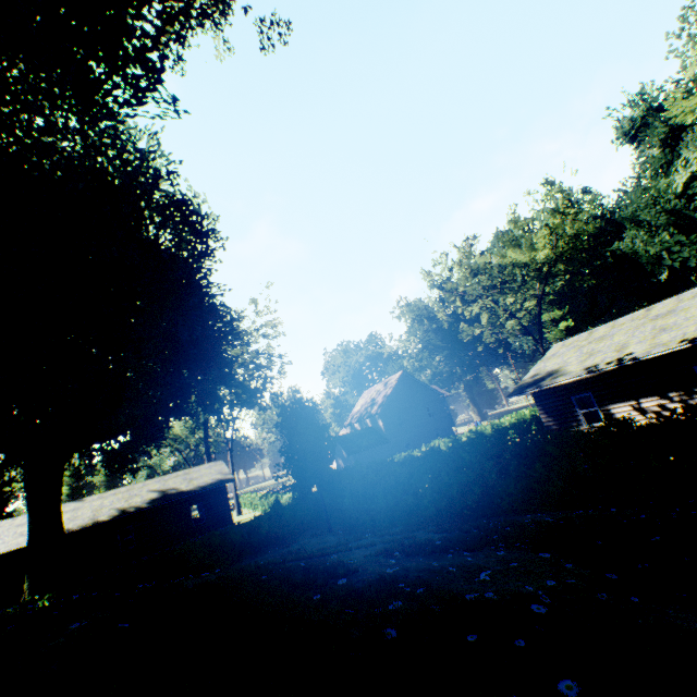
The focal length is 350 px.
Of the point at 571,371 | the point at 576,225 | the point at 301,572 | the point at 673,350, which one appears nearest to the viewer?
the point at 301,572

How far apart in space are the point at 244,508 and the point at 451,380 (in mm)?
51075

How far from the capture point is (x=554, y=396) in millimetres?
18438

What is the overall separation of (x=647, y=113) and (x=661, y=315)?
53.6m

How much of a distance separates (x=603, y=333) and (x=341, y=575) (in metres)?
21.4

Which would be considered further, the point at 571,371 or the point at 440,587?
the point at 571,371

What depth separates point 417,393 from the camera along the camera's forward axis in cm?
4616

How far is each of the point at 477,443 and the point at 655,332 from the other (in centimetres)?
950

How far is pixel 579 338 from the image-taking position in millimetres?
21047

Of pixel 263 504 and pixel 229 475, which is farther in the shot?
pixel 263 504

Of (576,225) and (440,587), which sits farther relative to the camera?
(576,225)

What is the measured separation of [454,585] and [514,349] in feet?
261

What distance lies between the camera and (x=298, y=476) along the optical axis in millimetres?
20438

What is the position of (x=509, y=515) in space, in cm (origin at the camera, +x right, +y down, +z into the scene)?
(455, 473, 987)

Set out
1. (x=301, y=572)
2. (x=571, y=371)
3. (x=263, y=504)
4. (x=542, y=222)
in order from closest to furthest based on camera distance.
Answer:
(x=301, y=572)
(x=571, y=371)
(x=263, y=504)
(x=542, y=222)

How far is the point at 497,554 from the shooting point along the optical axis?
3908mm

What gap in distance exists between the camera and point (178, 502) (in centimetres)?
2836

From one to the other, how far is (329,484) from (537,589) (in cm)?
2060

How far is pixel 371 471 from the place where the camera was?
1691 cm

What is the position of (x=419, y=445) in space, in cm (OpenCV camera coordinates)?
(889, 1215, 4344)

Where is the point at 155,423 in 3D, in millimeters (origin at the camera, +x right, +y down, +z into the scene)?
(-15757, 6081, 28406)

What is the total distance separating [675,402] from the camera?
46.3 feet

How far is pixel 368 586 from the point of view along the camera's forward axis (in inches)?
107
